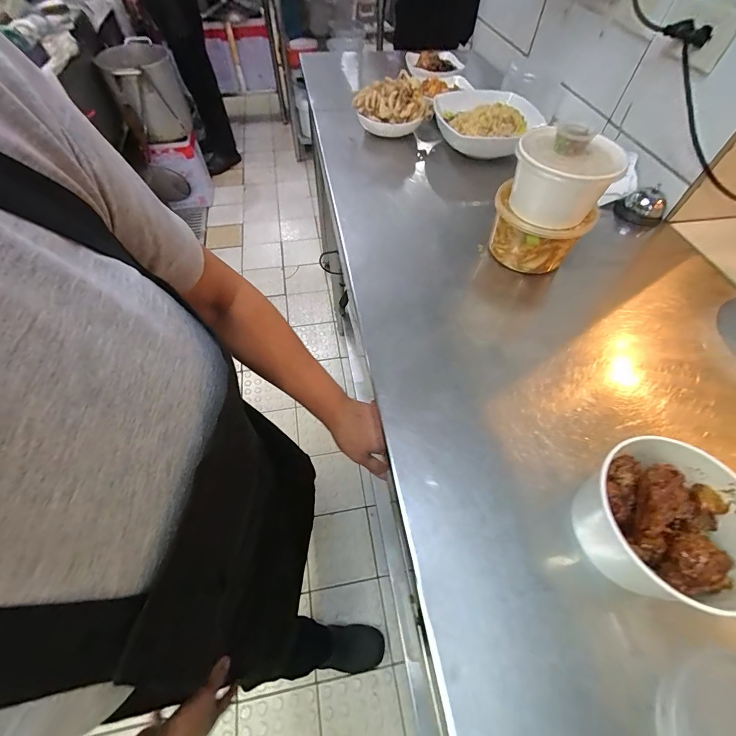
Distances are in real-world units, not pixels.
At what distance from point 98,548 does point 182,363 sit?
0.302 ft

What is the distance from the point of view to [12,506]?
13.0cm

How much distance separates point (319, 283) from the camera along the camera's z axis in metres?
1.68

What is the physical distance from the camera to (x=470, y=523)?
14.16 inches

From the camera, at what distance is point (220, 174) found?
7.714ft

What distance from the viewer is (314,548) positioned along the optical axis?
3.566 ft

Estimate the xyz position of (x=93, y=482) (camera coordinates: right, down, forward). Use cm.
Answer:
(-11.9, 5.0, 15.2)

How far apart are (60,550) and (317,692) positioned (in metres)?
1.08

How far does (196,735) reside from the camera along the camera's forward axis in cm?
40.2

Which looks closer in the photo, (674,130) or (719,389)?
(719,389)

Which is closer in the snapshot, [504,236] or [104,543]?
[104,543]

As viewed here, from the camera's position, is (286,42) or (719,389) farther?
(286,42)

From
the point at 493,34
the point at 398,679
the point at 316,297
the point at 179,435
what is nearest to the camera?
the point at 179,435

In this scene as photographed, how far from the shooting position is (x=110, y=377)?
0.16 meters

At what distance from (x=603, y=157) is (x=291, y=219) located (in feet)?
6.06

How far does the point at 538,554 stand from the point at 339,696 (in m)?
0.90

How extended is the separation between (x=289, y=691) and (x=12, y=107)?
47.54 inches

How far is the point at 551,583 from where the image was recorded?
33.2 cm

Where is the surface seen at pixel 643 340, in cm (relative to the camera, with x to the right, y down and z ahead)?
(39.2, -4.0, 50.0)

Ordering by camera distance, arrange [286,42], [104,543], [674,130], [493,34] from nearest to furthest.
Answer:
[104,543] < [674,130] < [493,34] < [286,42]

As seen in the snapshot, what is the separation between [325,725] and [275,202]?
2377 millimetres

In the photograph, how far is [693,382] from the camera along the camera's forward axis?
0.47 m

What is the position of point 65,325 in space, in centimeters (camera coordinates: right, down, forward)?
(-13.0, -1.8, 15.1)
